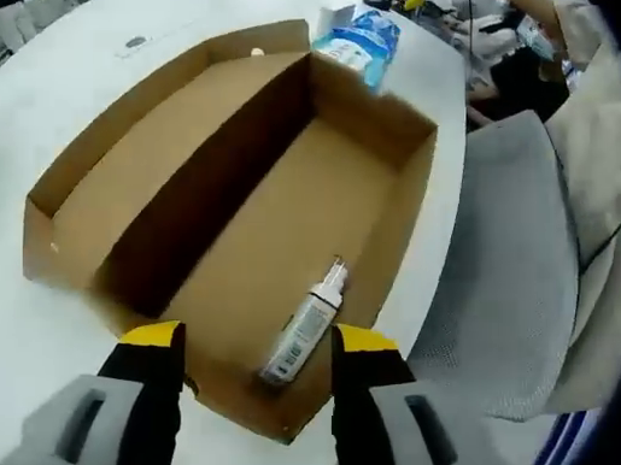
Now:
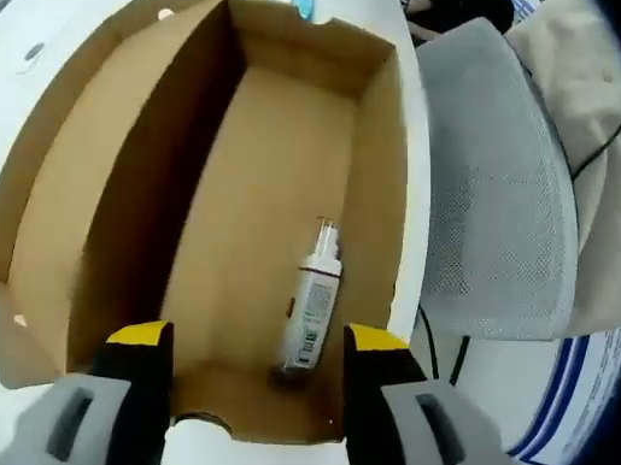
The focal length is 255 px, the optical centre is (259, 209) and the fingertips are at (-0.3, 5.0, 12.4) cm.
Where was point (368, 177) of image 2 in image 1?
[385, 233]
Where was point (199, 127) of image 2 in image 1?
[259, 156]
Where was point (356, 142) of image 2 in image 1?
[387, 205]
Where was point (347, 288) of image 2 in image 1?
[340, 318]
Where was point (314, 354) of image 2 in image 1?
[294, 368]
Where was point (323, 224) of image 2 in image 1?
[337, 262]
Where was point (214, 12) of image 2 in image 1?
[295, 65]
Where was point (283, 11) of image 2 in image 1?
[353, 78]
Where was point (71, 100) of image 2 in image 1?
[158, 99]
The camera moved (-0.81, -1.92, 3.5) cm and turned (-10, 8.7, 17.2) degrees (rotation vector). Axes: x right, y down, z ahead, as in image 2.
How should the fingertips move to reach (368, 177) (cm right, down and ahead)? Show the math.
Match in image 1: (385, 233)
Lens distortion: too large to triangulate
Estimated depth ≈ 17.9 cm
Right of the camera ≈ 8.3 cm
Down from the camera ≈ -2.4 cm
From the fingertips = (right, down, depth) - fingertips = (8.3, -2.4, 17.9) - (-0.3, 5.0, 12.4) = (8.6, -7.4, 5.5) cm
Would the fingertips close on that exact spot? no
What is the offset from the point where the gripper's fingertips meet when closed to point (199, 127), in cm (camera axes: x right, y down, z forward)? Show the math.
Match in image 1: (259, 156)
Lens distortion: too large to triangulate
Estimated depth ≈ 20.2 cm
Right of the camera ≈ -5.0 cm
Down from the camera ≈ -6.9 cm
From the fingertips = (right, down, depth) - fingertips = (-5.0, -6.9, 20.2) - (-0.3, 5.0, 12.4) = (-4.7, -11.9, 7.8) cm
Would the fingertips close on that exact spot? no
